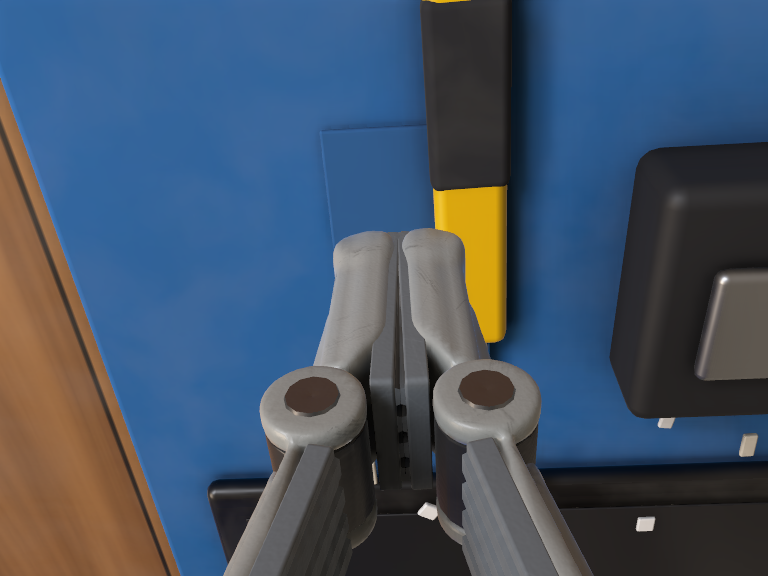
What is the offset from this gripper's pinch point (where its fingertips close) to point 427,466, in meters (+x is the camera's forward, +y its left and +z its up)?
(-0.022, -0.004, -0.022)

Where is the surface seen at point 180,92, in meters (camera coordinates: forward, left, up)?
(0.265, 0.074, 0.071)

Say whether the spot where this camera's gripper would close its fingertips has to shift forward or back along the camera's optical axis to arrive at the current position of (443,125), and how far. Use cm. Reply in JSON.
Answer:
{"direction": "forward", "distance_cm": 12.0}

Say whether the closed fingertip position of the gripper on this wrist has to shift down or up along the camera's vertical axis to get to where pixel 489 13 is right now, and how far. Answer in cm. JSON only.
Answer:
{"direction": "up", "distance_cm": 9.5}

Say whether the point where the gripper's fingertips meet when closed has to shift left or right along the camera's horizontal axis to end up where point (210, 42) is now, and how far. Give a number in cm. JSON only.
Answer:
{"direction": "left", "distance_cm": 6.4}

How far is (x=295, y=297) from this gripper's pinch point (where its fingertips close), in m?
0.184

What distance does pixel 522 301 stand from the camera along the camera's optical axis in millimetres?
315

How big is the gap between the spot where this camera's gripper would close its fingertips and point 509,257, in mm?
174

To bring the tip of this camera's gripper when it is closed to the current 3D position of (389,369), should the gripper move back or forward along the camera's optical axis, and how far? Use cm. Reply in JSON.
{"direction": "back", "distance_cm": 2.9}

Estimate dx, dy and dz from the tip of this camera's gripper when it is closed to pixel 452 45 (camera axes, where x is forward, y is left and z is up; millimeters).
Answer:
(104, -19, 87)

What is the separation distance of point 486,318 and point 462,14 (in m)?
0.124

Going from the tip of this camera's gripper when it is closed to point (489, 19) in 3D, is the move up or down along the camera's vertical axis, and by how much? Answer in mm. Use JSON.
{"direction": "up", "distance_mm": 94}

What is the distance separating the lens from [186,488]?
38.5 centimetres

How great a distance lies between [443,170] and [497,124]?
0.083ft

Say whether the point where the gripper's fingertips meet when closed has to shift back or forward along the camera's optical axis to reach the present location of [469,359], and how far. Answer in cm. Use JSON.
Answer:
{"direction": "back", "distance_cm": 2.8}

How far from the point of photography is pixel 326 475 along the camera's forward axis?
0.093 metres

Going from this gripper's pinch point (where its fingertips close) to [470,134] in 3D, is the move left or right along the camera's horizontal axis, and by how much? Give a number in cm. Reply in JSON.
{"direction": "right", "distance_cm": 2.7}

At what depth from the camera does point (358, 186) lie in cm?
28.2

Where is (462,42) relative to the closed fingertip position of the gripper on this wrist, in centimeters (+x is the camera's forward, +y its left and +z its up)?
(10.4, -2.3, 8.8)

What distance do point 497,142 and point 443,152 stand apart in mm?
20
